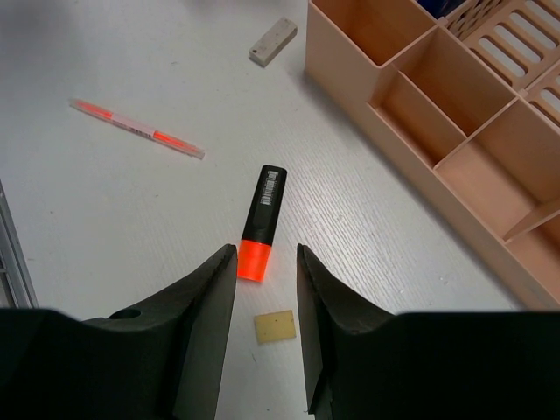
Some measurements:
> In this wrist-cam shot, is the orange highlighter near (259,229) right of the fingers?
No.
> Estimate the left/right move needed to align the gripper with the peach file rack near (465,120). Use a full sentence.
The lateral shift required before the jaws line up with the peach file rack near (465,120) is 16.5 cm right.
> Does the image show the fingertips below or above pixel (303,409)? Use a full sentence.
The fingertips appear above pixel (303,409) in the image.
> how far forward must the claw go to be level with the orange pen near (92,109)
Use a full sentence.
Ignoring sideways offset, the orange pen near (92,109) is ahead of the fingertips along the tool axis by 21.6 cm.
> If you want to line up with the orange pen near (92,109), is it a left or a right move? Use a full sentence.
The lateral correction needed for the orange pen near (92,109) is to the left.
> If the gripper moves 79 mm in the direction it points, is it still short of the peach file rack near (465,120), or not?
Yes.
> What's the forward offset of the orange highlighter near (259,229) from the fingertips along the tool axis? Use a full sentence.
Measured along the approach axis, the fingertips are short of the orange highlighter near (259,229) by 9.7 cm.
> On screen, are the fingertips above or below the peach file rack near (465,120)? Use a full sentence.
In the 2D image, the fingertips are below the peach file rack near (465,120).
